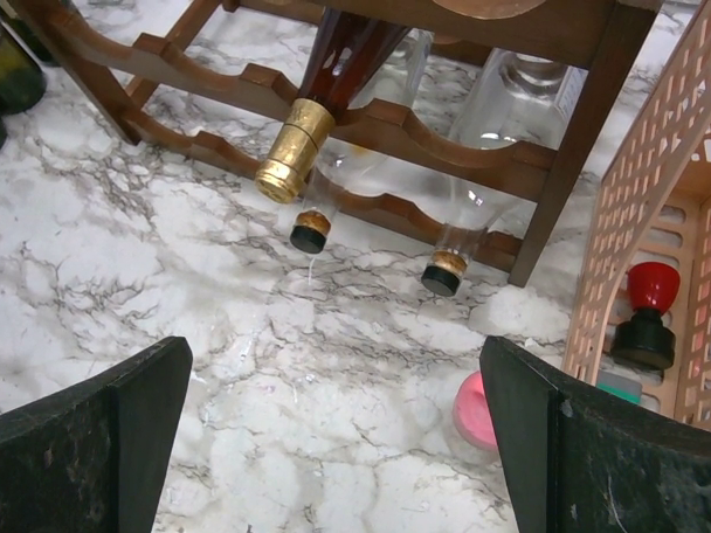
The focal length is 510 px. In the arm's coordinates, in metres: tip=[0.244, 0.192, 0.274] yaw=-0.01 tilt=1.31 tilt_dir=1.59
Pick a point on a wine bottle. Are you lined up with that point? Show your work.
Wine bottle: at (357, 40)
Going straight down, the gripper lands at: (392, 453)
Offset right in the picture ≈ -0.003 m
Offset up in the picture ≈ 0.238 m
Picture right, in the arm's axes = (cos(yaw), sin(yaw)) = (cos(-0.01), sin(-0.01)) = (1.000, -0.010)
Picture up, in the arm's axes = (-sin(yaw), cos(yaw)) = (0.010, 1.000)
Move = offset right × picture right + offset up × picture up = -0.003 × (1.000, -0.010) + 0.238 × (0.010, 1.000) = (-0.001, 0.238) m
Goal = tip + move = (0.244, 0.192) + (-0.001, 0.238) = (0.243, 0.430) m
Distance to move = √((-0.001)² + 0.238²) = 0.238 m
Lined up (within 0.02 m)? 0.238 ≥ 0.02, so no
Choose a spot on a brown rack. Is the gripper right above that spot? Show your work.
Brown rack: at (587, 34)
Going straight down, the gripper lands at: (392, 453)
Offset right in the picture ≈ 0.101 m
Offset up in the picture ≈ 0.132 m
Picture right, in the arm's axes = (cos(yaw), sin(yaw)) = (cos(-0.01), sin(-0.01)) = (1.000, -0.010)
Picture up, in the arm's axes = (-sin(yaw), cos(yaw)) = (0.010, 1.000)
Move = offset right × picture right + offset up × picture up = 0.101 × (1.000, -0.010) + 0.132 × (0.010, 1.000) = (0.102, 0.131) m
Goal = tip + move = (0.244, 0.192) + (0.102, 0.131) = (0.346, 0.323) m
Distance to move = √(0.102² + 0.131²) = 0.166 m
Lined up (within 0.02 m)? 0.166 ≥ 0.02, so no
